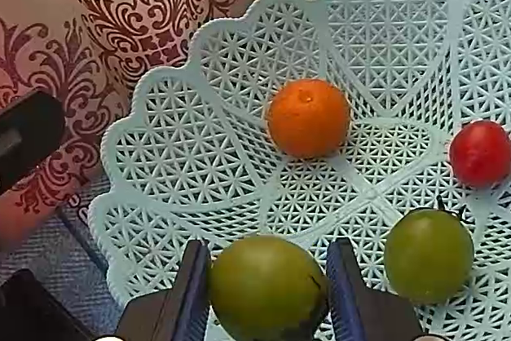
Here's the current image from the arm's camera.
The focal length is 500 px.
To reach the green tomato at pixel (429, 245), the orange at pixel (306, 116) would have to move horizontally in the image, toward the right.
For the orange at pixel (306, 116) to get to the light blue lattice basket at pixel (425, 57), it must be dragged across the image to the right.
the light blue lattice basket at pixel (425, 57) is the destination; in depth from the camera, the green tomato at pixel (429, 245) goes farther
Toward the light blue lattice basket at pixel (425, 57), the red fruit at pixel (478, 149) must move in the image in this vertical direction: up.
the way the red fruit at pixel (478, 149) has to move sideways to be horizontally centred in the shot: left.
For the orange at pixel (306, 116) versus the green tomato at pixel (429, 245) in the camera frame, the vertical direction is up.
